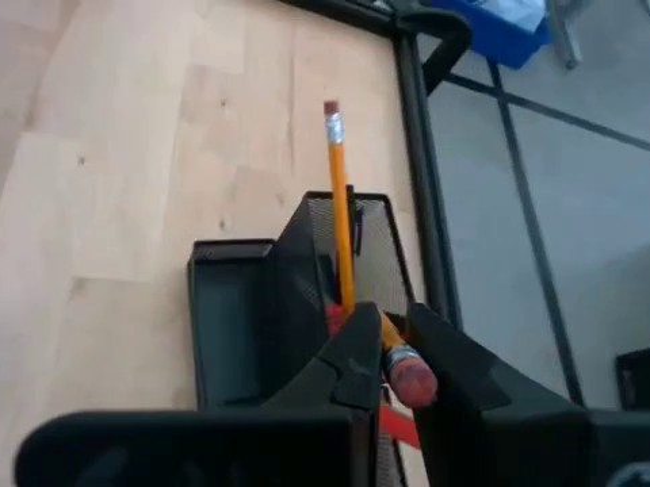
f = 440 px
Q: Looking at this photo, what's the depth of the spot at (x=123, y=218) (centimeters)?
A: 29.6 centimeters
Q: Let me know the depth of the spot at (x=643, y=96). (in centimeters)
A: 259.5 centimeters
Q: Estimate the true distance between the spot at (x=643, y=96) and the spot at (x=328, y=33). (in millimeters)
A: 2995 millimeters
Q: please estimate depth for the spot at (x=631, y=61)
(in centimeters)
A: 273.1 centimeters
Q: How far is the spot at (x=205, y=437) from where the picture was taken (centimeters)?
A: 3.6 centimeters
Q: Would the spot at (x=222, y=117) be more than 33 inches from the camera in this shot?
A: nope
